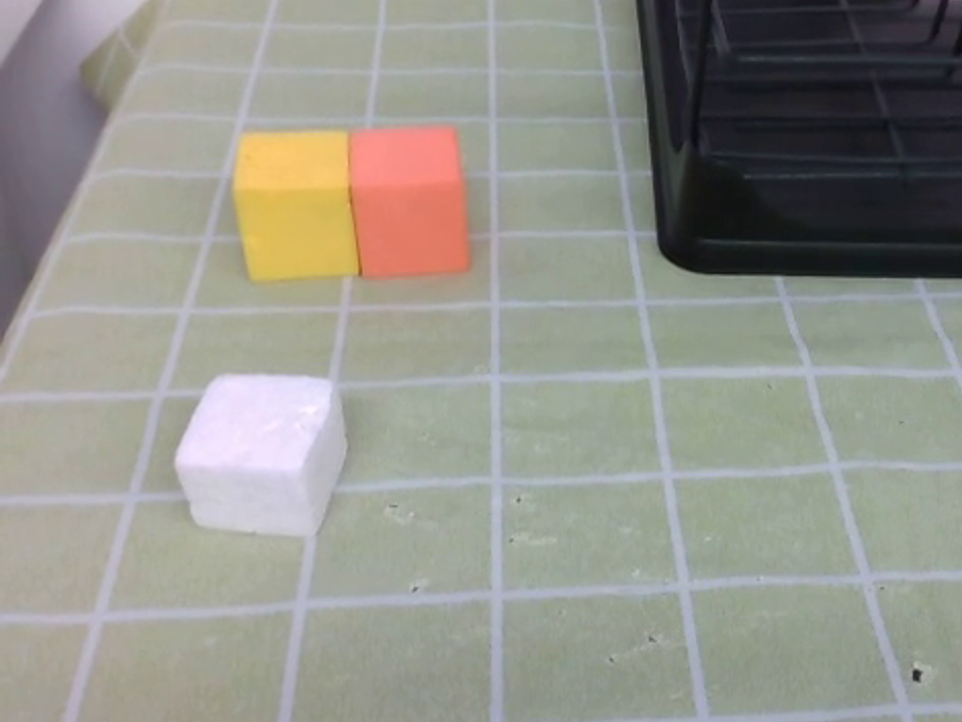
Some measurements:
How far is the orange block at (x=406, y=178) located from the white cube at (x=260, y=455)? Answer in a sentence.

From the orange block at (x=406, y=178) to the white cube at (x=260, y=455) it is 4.8 inches.

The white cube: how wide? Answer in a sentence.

To grasp the white cube, the gripper must open about 1.8 inches.

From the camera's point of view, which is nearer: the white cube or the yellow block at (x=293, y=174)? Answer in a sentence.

In this photo, of the white cube and the yellow block at (x=293, y=174), the one closer to the camera is the white cube.

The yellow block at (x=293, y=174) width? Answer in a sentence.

The yellow block at (x=293, y=174) measures 1.4 inches across.

